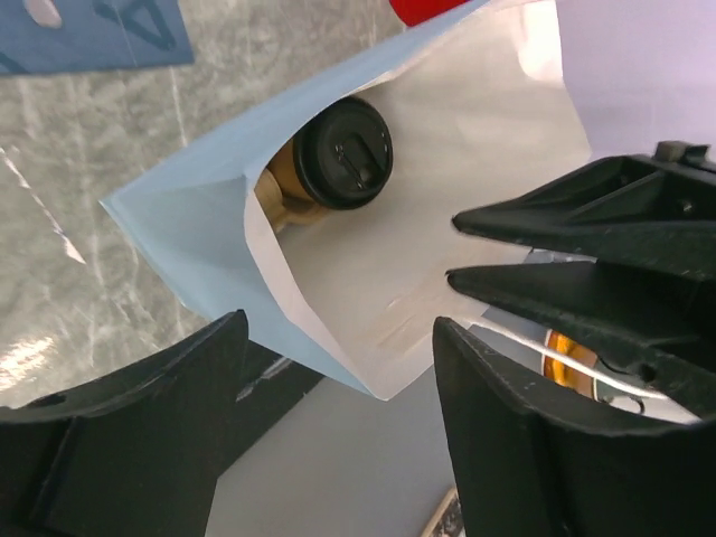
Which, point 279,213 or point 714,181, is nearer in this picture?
point 714,181

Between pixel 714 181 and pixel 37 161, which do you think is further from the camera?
pixel 37 161

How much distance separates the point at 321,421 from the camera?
492mm

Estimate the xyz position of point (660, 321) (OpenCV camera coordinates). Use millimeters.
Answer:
(114, 19, 163)

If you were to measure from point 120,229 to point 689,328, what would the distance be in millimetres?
369

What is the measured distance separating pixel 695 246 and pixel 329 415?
423mm

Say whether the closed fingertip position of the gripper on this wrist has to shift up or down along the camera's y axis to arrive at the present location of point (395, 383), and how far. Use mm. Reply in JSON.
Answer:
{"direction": "down", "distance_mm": 29}

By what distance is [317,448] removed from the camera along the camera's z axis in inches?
19.32

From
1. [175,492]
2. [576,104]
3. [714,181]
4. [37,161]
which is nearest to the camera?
[175,492]

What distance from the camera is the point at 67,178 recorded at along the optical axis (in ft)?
1.07

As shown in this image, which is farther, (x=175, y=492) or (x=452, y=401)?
(x=452, y=401)

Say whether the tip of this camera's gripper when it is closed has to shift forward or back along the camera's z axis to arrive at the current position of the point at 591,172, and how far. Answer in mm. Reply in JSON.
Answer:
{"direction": "forward", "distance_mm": 35}

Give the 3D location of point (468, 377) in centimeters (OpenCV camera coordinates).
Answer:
(2.7, 2.5, 10.4)

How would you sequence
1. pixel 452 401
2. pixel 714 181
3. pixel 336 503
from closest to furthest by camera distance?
pixel 452 401, pixel 714 181, pixel 336 503

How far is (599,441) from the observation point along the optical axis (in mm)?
49

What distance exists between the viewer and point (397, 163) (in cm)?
37.3

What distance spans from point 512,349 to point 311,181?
0.54 metres

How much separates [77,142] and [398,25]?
1.237ft

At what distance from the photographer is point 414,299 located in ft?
0.78

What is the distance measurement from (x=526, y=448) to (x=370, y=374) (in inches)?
4.79

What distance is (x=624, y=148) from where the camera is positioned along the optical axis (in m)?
0.63

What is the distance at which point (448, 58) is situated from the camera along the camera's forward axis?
288mm

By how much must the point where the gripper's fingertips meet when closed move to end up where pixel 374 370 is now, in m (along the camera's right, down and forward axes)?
(0.014, 0.026, 0.041)

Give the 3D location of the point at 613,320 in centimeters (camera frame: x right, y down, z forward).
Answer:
(9.6, 1.8, 16.2)

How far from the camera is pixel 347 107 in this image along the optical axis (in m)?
0.33

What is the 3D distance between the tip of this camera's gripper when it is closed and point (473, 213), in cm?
7.3

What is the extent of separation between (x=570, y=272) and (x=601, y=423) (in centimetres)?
14.5
